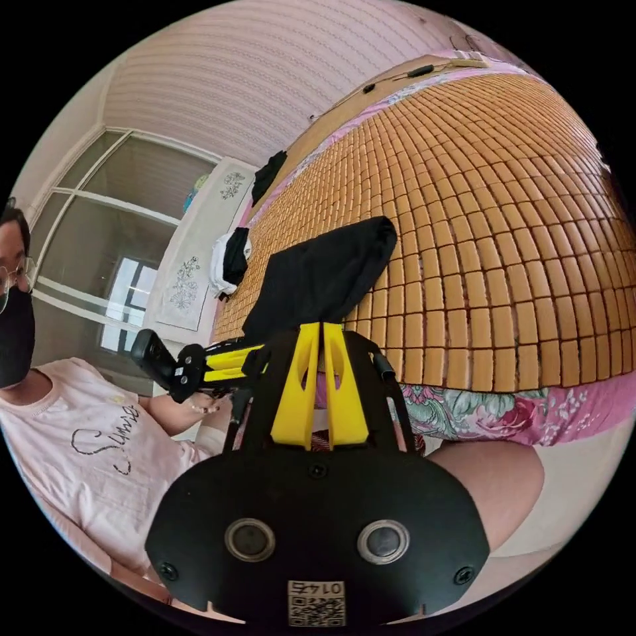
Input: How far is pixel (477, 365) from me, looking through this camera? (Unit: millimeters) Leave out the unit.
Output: 130
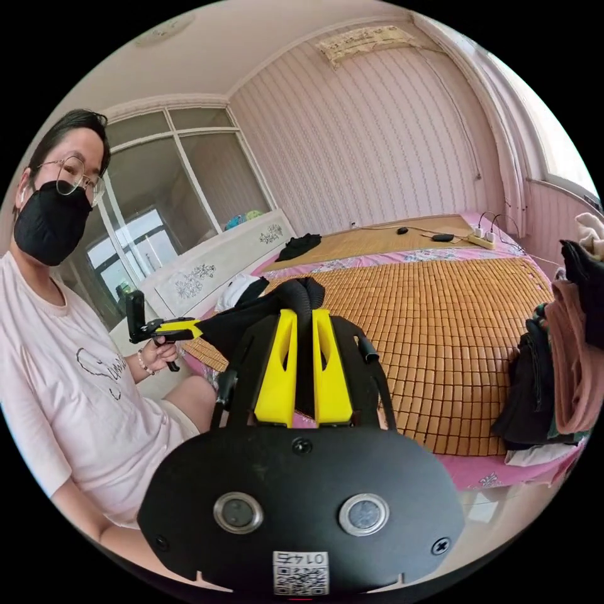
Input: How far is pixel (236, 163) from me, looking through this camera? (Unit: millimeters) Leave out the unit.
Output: 1564
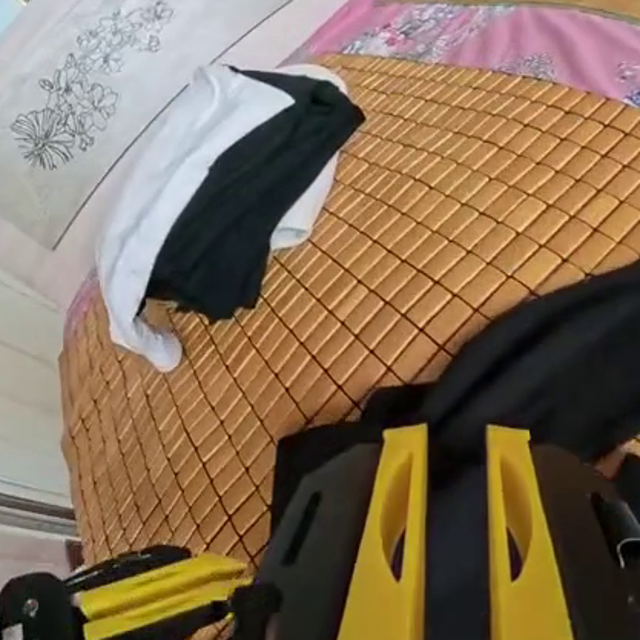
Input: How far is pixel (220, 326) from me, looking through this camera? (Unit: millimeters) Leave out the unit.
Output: 512
